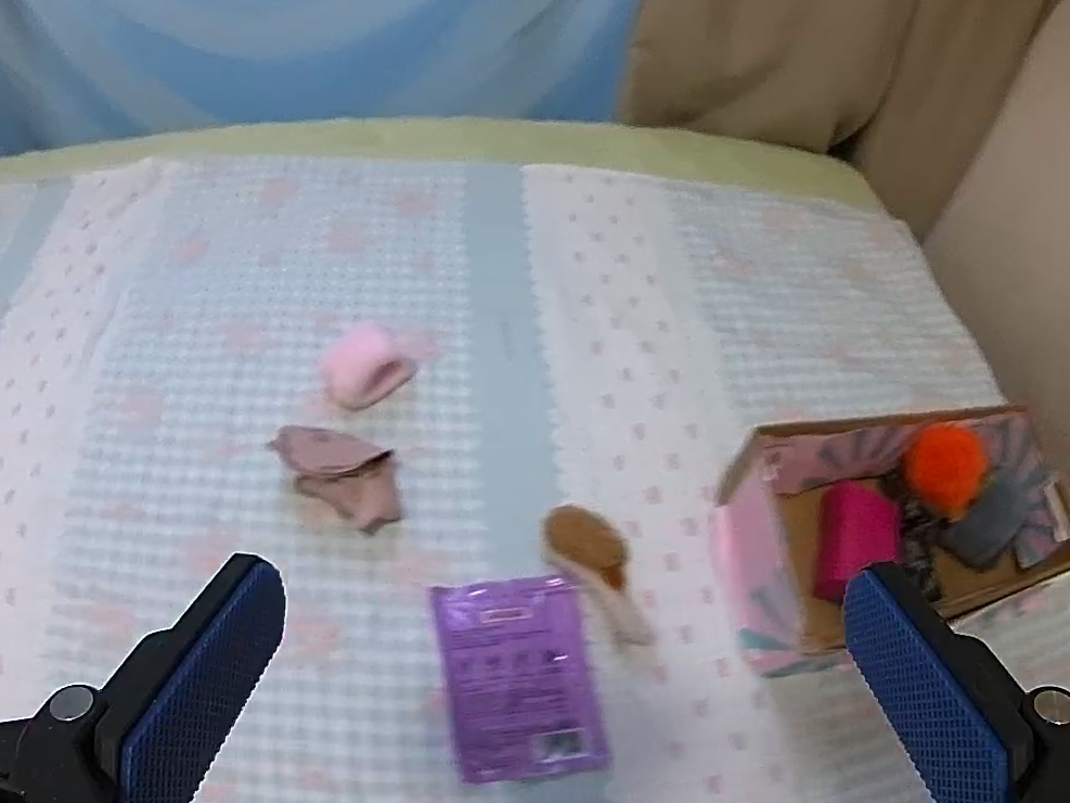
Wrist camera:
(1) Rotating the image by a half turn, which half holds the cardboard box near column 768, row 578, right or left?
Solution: left
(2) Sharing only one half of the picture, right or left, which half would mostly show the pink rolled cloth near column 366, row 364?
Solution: left
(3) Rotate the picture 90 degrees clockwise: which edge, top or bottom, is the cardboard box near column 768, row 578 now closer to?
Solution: bottom
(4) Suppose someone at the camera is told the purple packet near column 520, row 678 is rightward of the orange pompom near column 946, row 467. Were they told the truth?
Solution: no
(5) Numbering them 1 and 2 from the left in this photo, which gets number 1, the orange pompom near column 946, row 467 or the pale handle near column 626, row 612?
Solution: the pale handle
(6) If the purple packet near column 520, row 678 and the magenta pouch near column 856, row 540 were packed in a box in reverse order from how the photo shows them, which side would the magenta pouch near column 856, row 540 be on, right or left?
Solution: left
